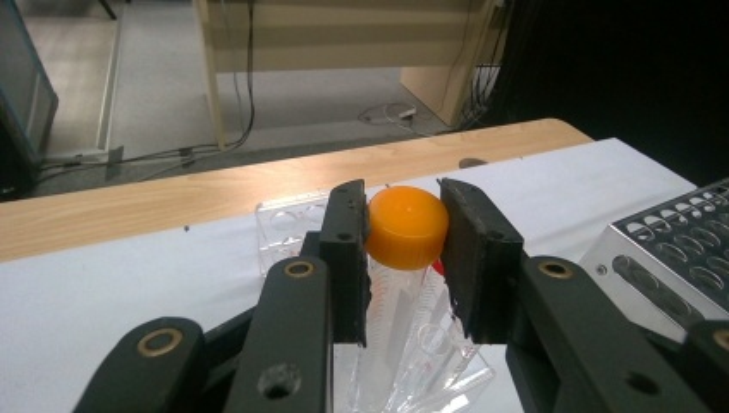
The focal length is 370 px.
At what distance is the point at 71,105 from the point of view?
1.678m

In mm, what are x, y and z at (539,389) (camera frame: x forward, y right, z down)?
(67, 32, 33)

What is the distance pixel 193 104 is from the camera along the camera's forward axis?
6.026ft

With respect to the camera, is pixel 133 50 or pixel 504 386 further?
pixel 133 50

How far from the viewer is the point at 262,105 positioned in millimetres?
1893

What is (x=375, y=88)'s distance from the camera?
223.9cm

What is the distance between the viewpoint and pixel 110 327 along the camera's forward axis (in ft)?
0.803

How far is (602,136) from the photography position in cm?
114.2

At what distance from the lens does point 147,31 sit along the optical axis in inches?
98.95

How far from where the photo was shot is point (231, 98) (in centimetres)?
183.2

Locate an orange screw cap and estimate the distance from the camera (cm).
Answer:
(406, 226), 10.0 cm

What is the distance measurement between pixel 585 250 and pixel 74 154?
1.714 m

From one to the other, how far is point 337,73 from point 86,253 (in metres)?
2.245

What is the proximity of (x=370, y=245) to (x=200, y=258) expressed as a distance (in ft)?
0.773

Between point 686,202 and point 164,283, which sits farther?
point 686,202

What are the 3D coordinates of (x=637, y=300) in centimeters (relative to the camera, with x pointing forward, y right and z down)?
(27.1, 20.2, 7.0)

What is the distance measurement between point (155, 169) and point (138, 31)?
1.659 m

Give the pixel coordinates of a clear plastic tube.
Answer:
[389, 302]

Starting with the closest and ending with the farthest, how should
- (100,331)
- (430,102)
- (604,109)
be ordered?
1. (100,331)
2. (604,109)
3. (430,102)
